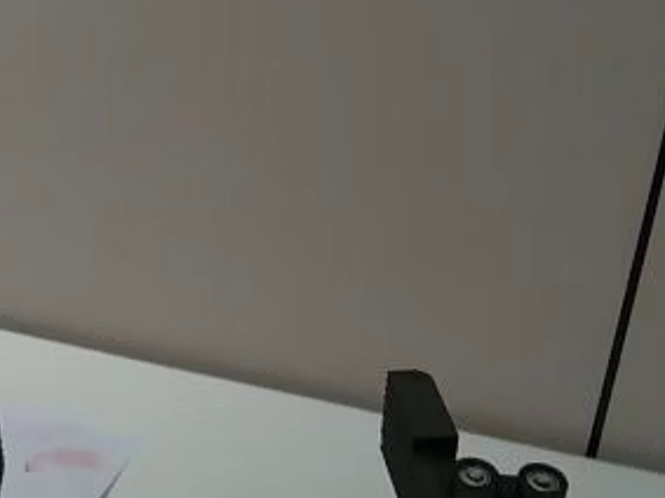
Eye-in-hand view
deeper of the spot at [111, 214] and the spot at [567, 17]:
The spot at [111, 214]
deeper of the spot at [283, 299] and the spot at [609, 62]:
The spot at [283, 299]
distance camera to the spot at [449, 231]:
436 mm
Euclidean the spot at [449, 231]–the spot at [111, 214]:
167 mm
camera-to-spot at [626, 315] distance:
443 mm
the spot at [62, 81] range from camera:
430 mm
